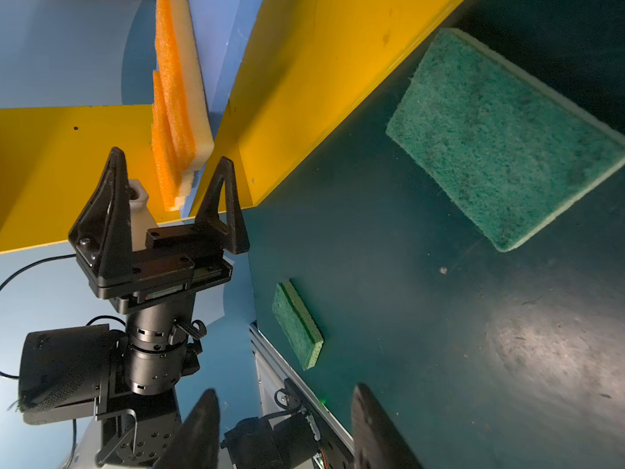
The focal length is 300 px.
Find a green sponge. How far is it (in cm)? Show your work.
Location: (513, 149)
Edges: (406, 91), (574, 202)
Apparent span = √((574 − 406)² + (202 − 91)²) = 201 px
Actual span ≈ 11.5 cm
Depth = focal length × actual span / apparent span = 300 × 11.5 / 201 = 17.2 cm
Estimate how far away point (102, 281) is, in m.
0.179
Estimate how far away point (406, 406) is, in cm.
30.0
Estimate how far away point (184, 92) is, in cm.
22.7
